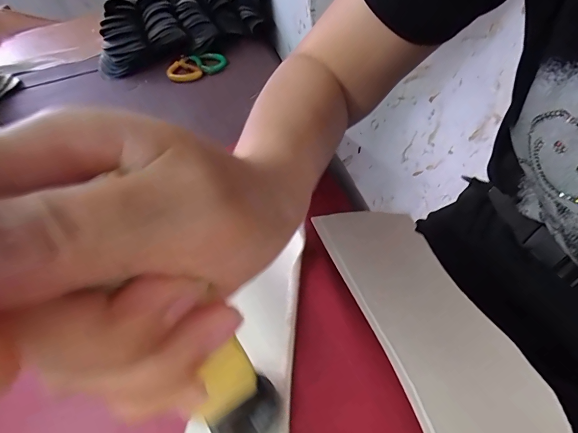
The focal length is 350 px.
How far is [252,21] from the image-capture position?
26.42 inches

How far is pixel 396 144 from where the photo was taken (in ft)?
2.019

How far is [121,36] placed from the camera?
0.624 metres

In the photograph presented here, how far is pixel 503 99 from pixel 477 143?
82 millimetres

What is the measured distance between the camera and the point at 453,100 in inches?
23.13

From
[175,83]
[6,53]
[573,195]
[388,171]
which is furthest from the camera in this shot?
[6,53]

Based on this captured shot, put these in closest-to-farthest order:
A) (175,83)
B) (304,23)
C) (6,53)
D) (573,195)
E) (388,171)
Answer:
(573,195) < (304,23) < (175,83) < (388,171) < (6,53)

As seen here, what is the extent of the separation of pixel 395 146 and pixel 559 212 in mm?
414

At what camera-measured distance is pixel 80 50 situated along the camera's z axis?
0.854m

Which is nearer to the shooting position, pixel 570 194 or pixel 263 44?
pixel 570 194

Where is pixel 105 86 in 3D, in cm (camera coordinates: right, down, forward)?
(-32.4, -23.0, 62.6)

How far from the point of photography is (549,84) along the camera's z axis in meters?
0.198

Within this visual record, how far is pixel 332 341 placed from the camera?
0.632 ft

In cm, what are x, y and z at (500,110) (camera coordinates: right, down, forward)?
(37.4, -18.8, 62.5)

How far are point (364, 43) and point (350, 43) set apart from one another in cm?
1.1

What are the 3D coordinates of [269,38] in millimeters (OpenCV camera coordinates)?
(-38, -344, 684)

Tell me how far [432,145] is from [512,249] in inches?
14.17

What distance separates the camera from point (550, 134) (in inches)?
8.06

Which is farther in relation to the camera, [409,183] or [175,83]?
[409,183]

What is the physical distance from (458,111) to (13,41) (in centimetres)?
132.2

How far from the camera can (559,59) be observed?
190mm

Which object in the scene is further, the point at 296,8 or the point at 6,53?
the point at 6,53

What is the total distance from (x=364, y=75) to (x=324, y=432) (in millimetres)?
237
